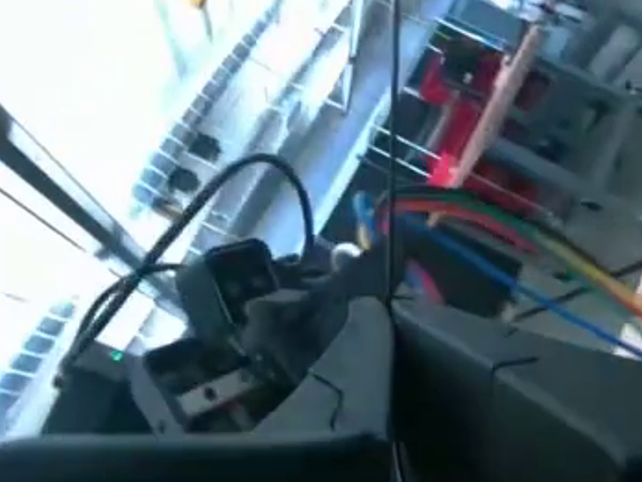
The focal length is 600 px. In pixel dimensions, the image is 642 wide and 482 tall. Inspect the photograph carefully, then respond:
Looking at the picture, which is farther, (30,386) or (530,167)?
(30,386)

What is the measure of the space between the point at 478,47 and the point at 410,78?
0.83 meters

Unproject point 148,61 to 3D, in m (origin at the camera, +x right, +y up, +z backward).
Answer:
(-1.101, 1.145, -3.780)

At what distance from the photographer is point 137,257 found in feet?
10.60

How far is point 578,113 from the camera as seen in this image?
11.628 ft

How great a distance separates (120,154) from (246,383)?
3989 millimetres

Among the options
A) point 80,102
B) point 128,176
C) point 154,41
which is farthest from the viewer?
point 128,176

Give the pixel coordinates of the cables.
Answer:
[613,283]

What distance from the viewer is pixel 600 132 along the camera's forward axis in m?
3.30

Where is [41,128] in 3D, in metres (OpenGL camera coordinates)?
(-1.504, 0.608, -3.203)

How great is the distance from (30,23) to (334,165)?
2693 millimetres

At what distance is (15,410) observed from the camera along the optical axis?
3812 mm

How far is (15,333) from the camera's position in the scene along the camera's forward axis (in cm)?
372.1

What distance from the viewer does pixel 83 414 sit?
0.32 m

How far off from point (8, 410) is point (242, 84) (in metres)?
2.78

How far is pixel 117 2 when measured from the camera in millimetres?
3259

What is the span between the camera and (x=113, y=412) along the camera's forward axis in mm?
323

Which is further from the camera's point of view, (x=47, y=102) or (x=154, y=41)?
(x=154, y=41)
